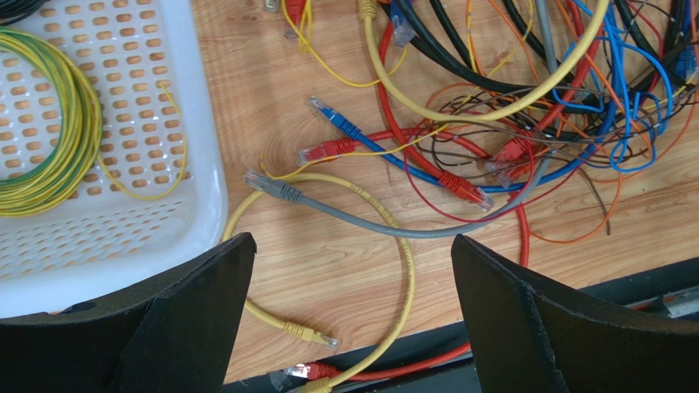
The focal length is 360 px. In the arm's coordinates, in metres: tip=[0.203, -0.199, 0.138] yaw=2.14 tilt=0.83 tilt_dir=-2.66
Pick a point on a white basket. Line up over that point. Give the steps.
White basket: at (81, 250)
Where the gripper would land: (338, 216)
Gap right in the image ≈ -0.144 m
Gap up in the image ≈ -0.014 m
Image right, in the arm's axes = (cos(yaw), sin(yaw)) = (cos(2.14), sin(2.14)) = (-0.539, 0.842)
Image up, in the arm's axes = (-sin(yaw), cos(yaw)) = (-0.842, -0.539)
Move = gap right × image right + gap up × image up = -0.144 × (-0.539, 0.842) + (-0.014) × (-0.842, -0.539) = (0.089, -0.114) m
New position = tip + move = (0.203, -0.199) + (0.089, -0.114) = (0.292, -0.313) m
Length of the move = √(0.089² + (-0.114)²) = 0.145 m
Lined up already (within 0.02 m)? 0.145 ≥ 0.02, so no
